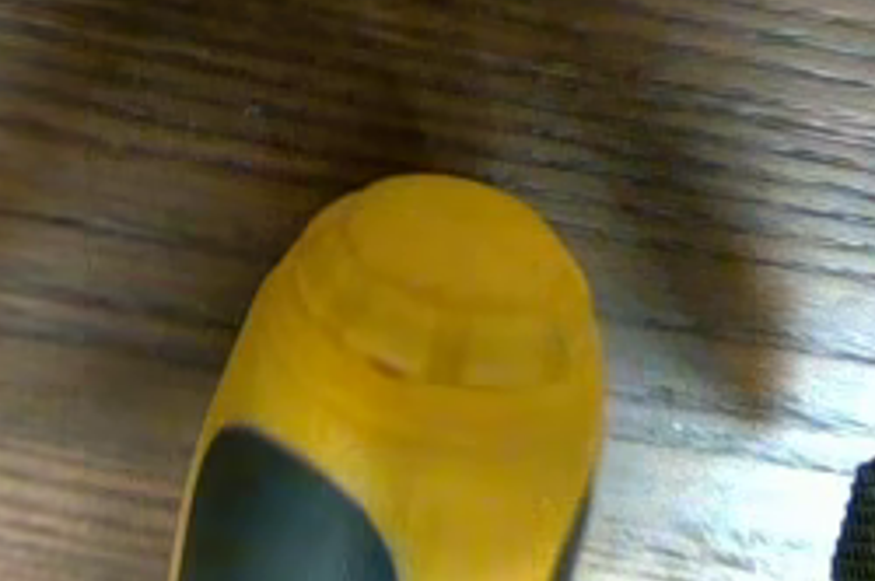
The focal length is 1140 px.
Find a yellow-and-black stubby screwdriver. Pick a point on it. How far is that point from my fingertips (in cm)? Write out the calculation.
Where the fingertips would meet: pixel (300, 524), depth: about 9.5 cm
Yellow-and-black stubby screwdriver: pixel (404, 418), depth: about 7.2 cm
Forward = object depth - fingertip depth = 7.2 - 9.5 = -2.3 cm
Right of the fingertips: about 0.7 cm
Down from the fingertips: about -1.5 cm
Distance = sqrt(forward^2 + right^2 + down^2) = sqrt((-2.3)^2 + 0.7^2 + (-1.5)^2) = 2.8 cm
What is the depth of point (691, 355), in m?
0.104
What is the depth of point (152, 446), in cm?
10.7
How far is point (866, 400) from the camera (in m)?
0.105
